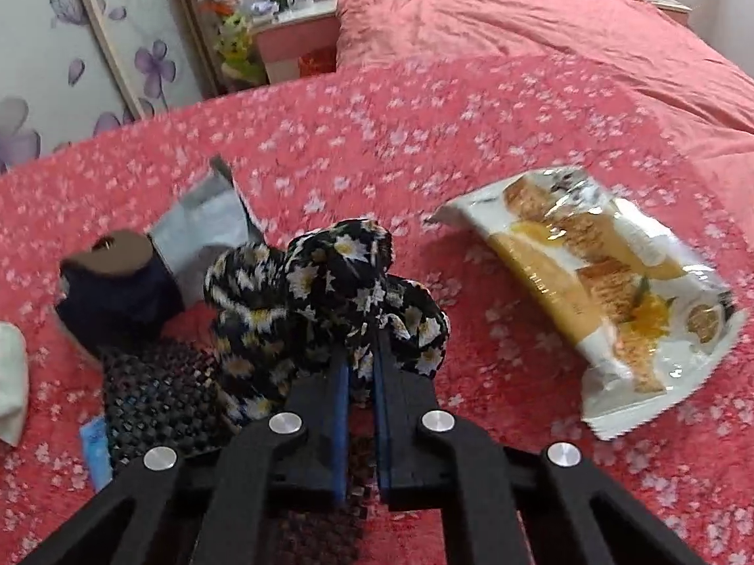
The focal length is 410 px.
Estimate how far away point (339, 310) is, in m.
0.104
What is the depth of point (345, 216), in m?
0.218
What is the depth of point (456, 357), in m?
0.152
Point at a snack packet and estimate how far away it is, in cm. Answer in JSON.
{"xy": [652, 318], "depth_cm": 13.0}
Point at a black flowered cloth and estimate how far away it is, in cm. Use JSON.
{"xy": [313, 297], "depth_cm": 10.7}
